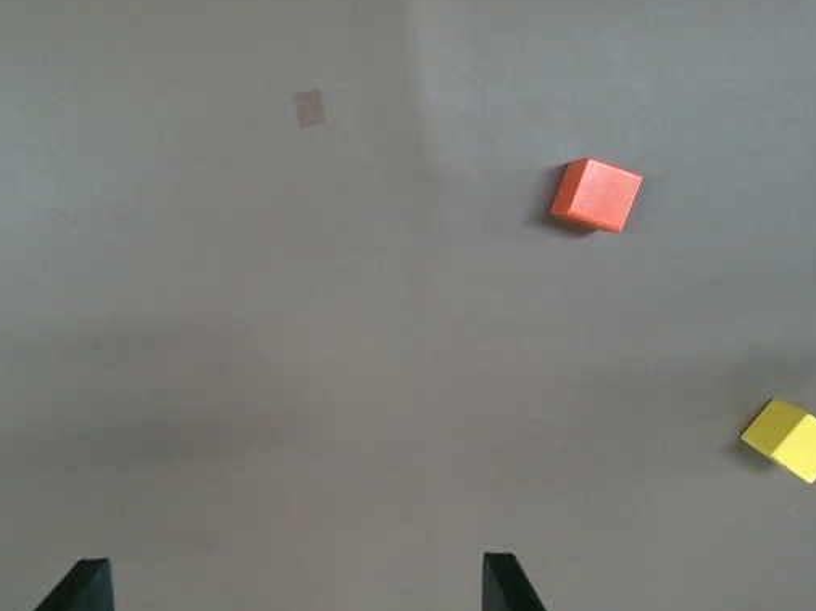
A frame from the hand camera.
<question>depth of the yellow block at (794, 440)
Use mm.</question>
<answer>559 mm</answer>
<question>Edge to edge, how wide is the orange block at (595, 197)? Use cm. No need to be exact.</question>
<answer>6 cm</answer>
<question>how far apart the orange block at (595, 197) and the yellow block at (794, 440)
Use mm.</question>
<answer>291 mm</answer>
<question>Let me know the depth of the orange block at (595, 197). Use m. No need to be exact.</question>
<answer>0.52 m</answer>
